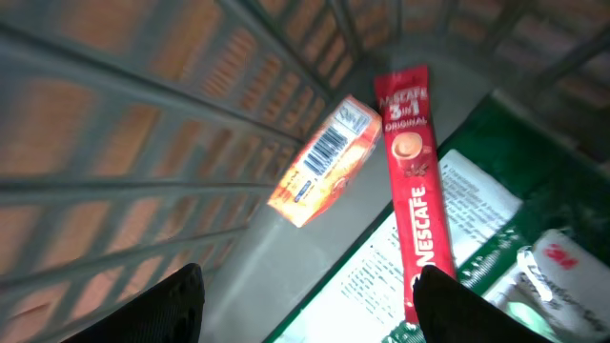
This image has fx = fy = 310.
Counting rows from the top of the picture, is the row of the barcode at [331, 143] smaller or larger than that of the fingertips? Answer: smaller
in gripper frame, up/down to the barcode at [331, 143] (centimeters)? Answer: 1.1 up
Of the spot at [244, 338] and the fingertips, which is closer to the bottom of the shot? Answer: the spot at [244, 338]
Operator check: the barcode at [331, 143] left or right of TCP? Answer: right
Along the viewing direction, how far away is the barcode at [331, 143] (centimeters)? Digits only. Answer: 17.0
